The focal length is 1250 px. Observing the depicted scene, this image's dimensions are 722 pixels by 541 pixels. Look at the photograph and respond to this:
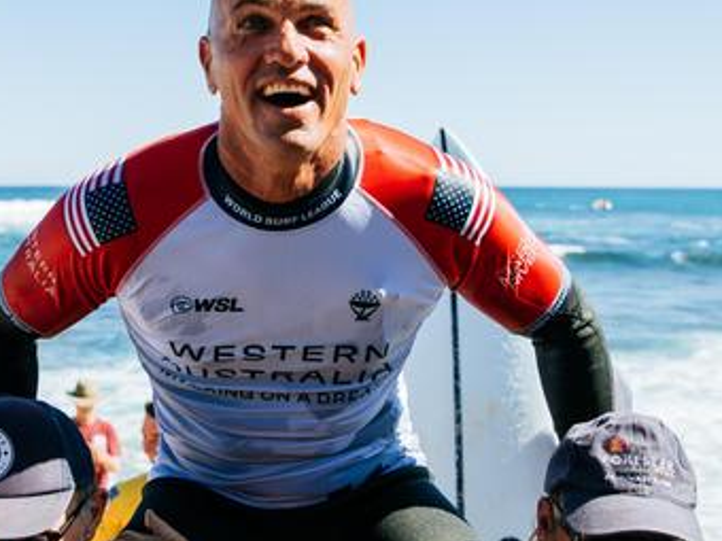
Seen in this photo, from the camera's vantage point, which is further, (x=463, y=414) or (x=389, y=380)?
(x=463, y=414)

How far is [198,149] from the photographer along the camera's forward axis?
9.31 feet

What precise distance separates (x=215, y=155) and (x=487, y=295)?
0.70m

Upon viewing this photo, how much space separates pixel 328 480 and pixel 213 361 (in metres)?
0.40

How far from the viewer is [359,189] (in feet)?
9.21

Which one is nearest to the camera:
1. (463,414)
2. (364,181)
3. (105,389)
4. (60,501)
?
(60,501)

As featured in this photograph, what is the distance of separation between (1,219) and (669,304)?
4025 centimetres

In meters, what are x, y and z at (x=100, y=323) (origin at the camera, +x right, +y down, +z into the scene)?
(-5.24, 1.06, 24.88)

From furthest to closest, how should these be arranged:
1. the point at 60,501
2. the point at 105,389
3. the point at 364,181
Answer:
the point at 105,389 > the point at 364,181 > the point at 60,501

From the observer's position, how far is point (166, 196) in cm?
276

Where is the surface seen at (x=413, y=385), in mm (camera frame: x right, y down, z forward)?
(216, 484, 5293)

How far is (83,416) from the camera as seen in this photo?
8.74 meters

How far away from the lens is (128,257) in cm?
277

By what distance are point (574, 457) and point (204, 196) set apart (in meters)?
0.97

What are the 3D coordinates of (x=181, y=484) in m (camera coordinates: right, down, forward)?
(-0.42, 0.50, 2.86)

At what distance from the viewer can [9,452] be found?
7.84 ft

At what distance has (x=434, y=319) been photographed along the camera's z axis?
5221mm

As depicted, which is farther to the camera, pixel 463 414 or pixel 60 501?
pixel 463 414

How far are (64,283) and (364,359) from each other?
2.30 ft

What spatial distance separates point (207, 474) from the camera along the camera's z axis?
2893mm

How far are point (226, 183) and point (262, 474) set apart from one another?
0.67m

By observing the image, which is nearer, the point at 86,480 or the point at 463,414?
the point at 86,480

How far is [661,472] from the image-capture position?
2.43 metres
